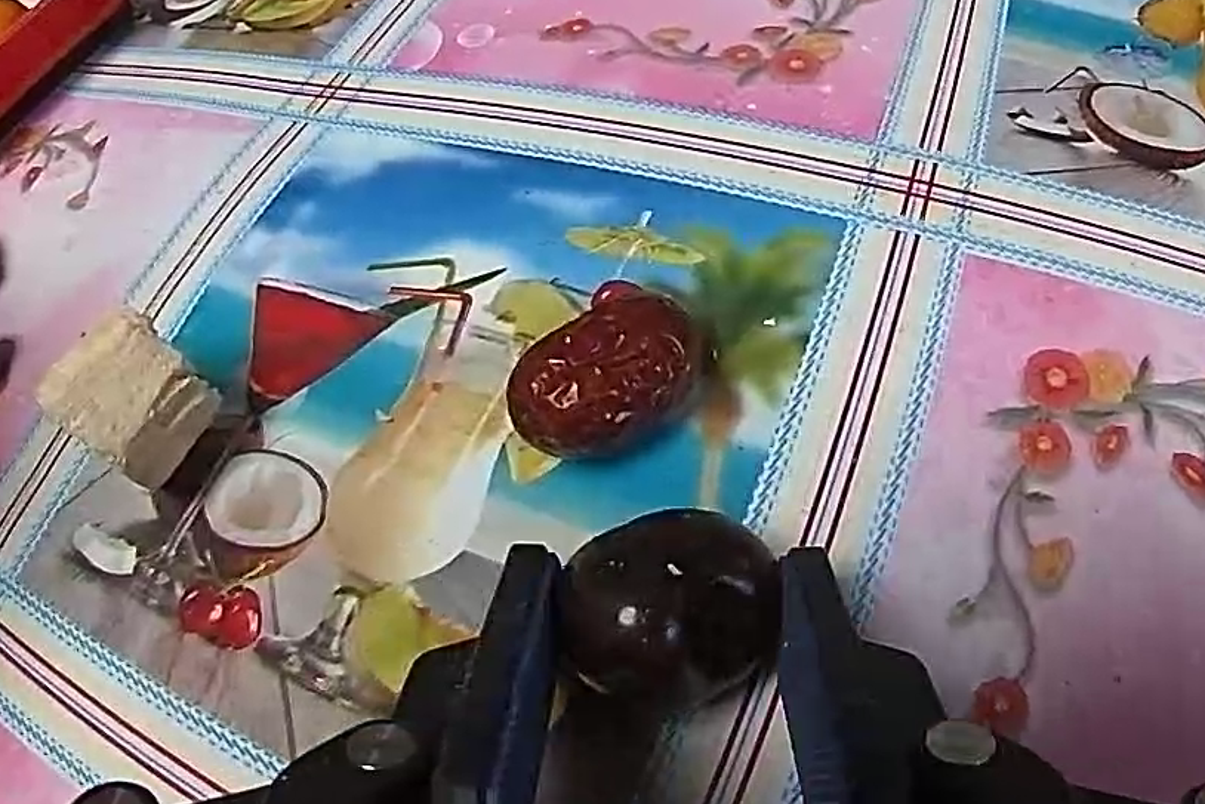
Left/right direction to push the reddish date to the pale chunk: left.
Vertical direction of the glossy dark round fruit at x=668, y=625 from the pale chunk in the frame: down
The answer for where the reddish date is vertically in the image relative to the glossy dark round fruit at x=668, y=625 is up.
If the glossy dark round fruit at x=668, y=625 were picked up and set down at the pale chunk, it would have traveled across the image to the left.
